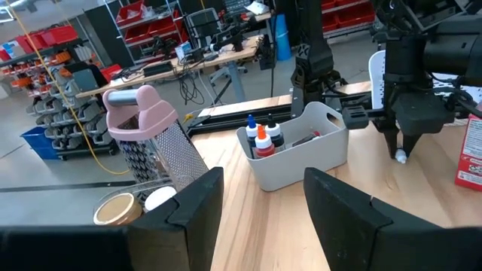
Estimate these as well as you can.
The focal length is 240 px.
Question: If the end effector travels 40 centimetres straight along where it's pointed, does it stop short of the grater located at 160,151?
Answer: No.

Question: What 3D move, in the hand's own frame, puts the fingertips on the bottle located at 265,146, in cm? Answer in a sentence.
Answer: In the end effector's own frame, reaching the bottle located at 265,146 takes a move of 2.7 centimetres to the right, 10.0 centimetres down and 28.9 centimetres forward.

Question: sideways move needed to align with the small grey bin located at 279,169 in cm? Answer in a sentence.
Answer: Relative to the jaws, the side-to-side position of the small grey bin located at 279,169 is 5.0 centimetres to the right.

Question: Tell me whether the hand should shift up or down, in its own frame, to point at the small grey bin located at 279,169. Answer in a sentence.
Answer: In the gripper frame, pointing straight at the small grey bin located at 279,169 requires the gripper to move down.

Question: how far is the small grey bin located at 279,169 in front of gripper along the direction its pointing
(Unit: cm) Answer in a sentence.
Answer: The axial distance from the jaws to the small grey bin located at 279,169 is 27.6 centimetres.

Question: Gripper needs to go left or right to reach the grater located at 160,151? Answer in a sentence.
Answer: With the gripper as reference, the grater located at 160,151 sits to the left.

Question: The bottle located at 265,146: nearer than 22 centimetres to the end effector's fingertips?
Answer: No.

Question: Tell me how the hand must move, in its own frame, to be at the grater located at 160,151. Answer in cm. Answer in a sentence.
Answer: The fingertips will meet the grater located at 160,151 after a gripper-frame move of 13.9 centimetres to the left, 9.4 centimetres down and 24.9 centimetres forward.

